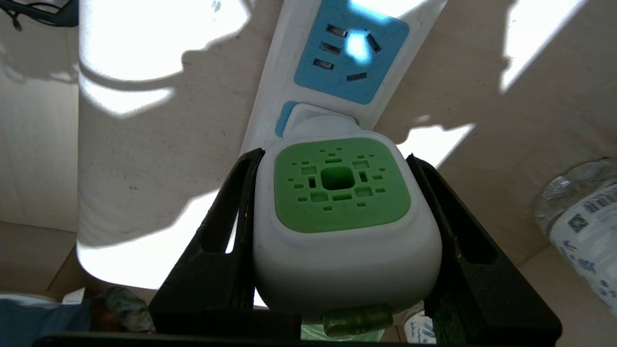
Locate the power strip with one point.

[288, 77]

